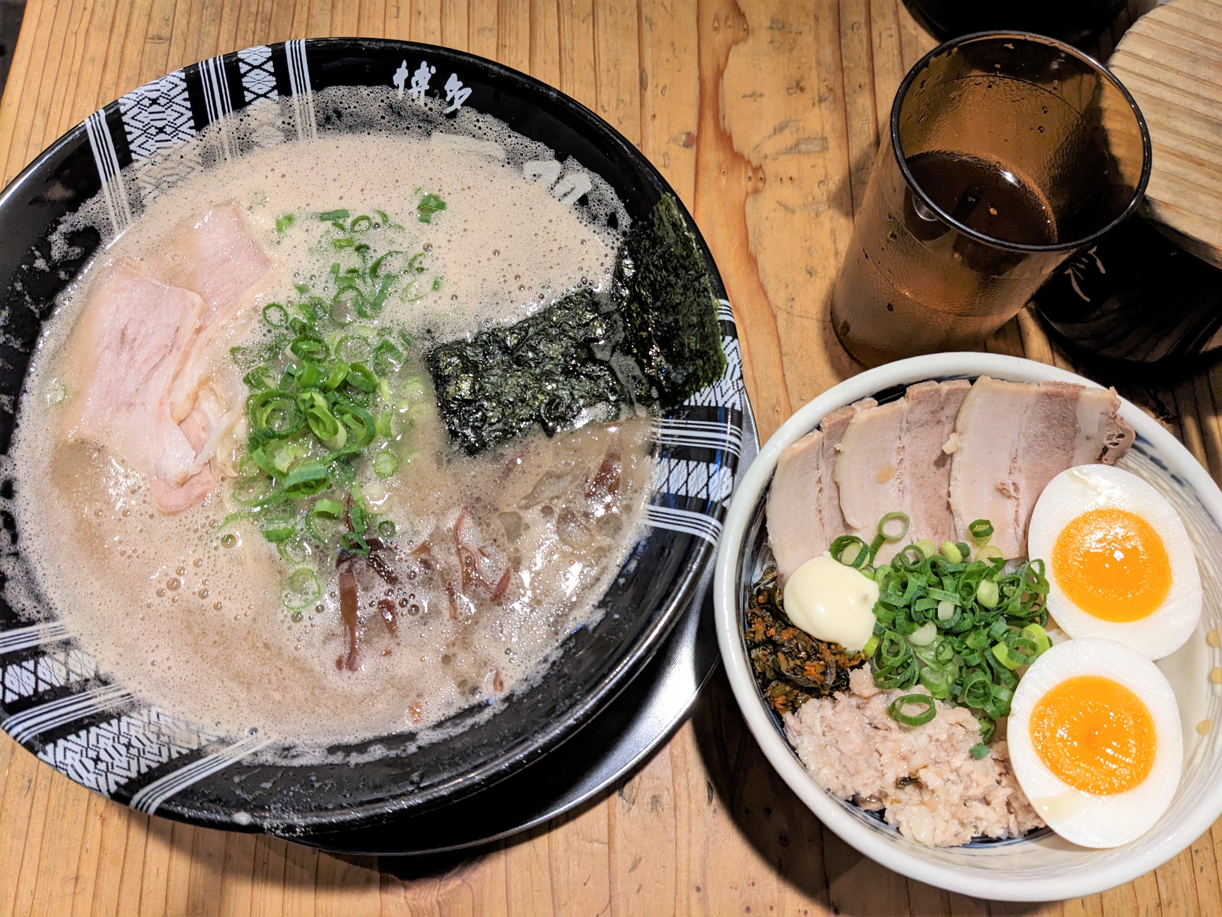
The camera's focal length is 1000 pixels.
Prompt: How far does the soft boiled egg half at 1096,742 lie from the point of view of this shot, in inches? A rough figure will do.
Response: 10 in

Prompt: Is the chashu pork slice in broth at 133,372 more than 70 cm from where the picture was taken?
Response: nope

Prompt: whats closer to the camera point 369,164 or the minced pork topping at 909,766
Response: the minced pork topping at 909,766

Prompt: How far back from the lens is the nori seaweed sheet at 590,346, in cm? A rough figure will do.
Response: 29 cm

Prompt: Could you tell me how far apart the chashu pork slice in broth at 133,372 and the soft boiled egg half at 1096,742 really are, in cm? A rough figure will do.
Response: 29 cm

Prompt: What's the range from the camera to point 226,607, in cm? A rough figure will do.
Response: 27 cm

